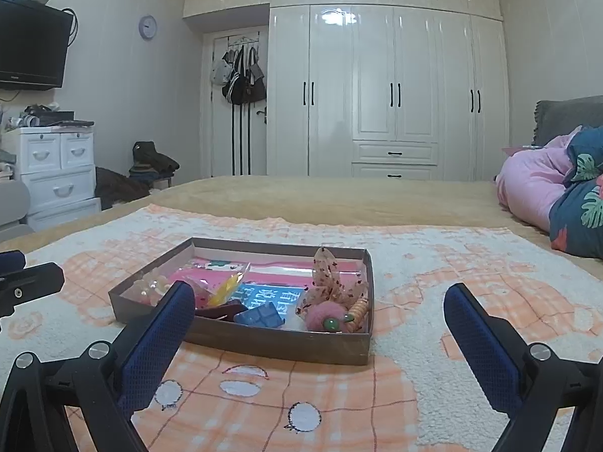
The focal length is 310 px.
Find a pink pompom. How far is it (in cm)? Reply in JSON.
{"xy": [323, 310], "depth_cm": 27.7}
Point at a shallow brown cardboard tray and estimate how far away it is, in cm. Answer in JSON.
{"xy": [267, 342], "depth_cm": 26.6}
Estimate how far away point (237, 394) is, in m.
0.21
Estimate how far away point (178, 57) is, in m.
2.76
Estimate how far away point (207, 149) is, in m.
3.47
